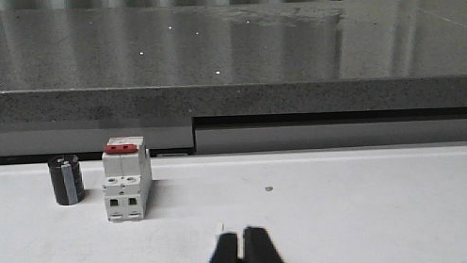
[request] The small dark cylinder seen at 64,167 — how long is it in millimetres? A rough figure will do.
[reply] 53 mm
